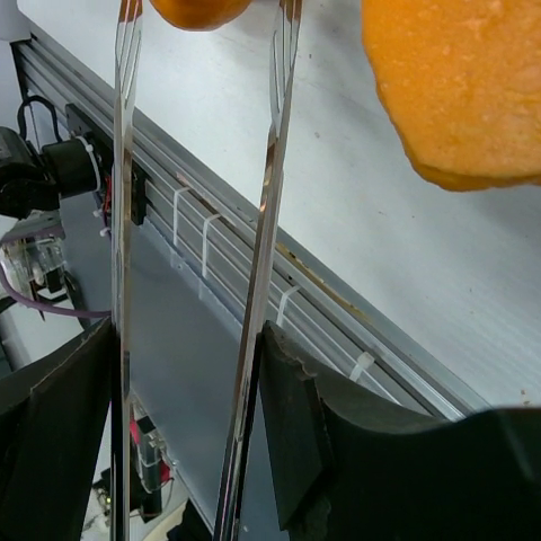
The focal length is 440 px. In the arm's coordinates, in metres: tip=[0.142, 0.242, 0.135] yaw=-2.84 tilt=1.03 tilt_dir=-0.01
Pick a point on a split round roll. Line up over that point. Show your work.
Split round roll: at (470, 72)
Spot straight below the gripper: (417, 232)
Gap right in the image ≈ 0.045 m
Gap up in the image ≈ 0.083 m
Image right, in the arm's axes = (cos(yaw), sin(yaw)) = (cos(-2.84), sin(-2.84)) = (-0.955, -0.297)
Image up, in the arm's axes = (-sin(yaw), cos(yaw)) = (0.297, -0.955)
Move = gap right · image right + gap up · image up = 0.045 · (-0.955, -0.297) + 0.083 · (0.297, -0.955) = (-0.018, -0.093) m
New position = tip + move = (0.142, 0.242) + (-0.018, -0.093) = (0.124, 0.149) m
Length of the move = √((-0.018)² + (-0.093)²) = 0.095 m
Lined up to begin with (within 0.02 m)? 0.095 ≥ 0.02, so no
